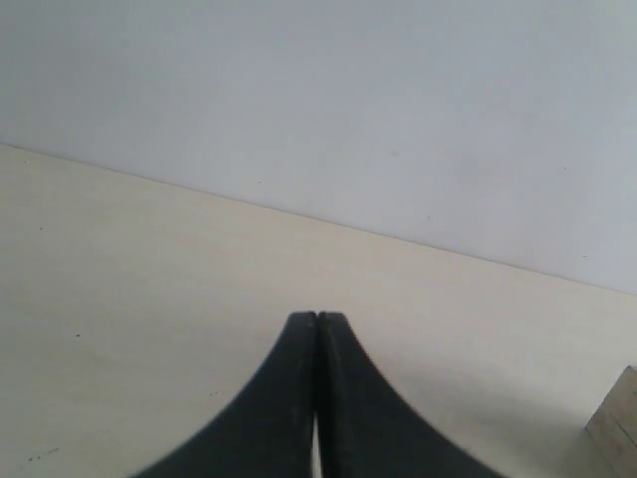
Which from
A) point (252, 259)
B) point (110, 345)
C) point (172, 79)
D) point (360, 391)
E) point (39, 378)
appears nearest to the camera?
point (360, 391)

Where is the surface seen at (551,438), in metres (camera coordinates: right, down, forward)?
(0.207, 0.196, 0.437)

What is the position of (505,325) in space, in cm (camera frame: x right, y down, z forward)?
(22.5, 12.9, 59.0)

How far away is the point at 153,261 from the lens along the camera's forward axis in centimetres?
52.2

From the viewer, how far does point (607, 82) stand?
61.8 cm

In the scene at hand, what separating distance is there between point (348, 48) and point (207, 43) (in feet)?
0.572

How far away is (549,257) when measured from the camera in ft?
2.438

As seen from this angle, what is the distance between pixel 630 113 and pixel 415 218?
11.93 inches

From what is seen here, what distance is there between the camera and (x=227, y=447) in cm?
6.4

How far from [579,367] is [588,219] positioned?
0.825ft

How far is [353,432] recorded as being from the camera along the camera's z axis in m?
0.069

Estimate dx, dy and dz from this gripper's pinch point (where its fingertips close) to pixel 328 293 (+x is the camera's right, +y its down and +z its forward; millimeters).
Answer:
(12, 54, 433)

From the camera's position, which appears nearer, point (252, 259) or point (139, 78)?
point (252, 259)

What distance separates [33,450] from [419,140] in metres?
0.534

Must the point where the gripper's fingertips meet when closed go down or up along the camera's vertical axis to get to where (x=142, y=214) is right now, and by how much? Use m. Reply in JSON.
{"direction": "up", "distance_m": 0.035}

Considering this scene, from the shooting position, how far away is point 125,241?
1.780 feet

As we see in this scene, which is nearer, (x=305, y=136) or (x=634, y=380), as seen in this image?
(x=634, y=380)

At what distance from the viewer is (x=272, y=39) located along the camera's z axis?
0.603m

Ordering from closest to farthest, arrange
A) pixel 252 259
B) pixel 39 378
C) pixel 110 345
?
pixel 39 378
pixel 110 345
pixel 252 259

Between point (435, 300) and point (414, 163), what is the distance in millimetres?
192

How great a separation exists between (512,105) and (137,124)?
19.38 inches

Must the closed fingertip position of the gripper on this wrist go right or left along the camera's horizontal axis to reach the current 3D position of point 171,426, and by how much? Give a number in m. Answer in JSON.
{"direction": "left", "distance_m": 0.105}

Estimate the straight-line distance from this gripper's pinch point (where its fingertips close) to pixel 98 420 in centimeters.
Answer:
29.0

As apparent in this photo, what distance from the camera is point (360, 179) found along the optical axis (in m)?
0.690

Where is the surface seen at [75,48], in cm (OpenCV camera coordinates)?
(-30.0, -21.0, 61.5)

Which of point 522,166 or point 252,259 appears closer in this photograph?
point 252,259

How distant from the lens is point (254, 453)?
0.063m
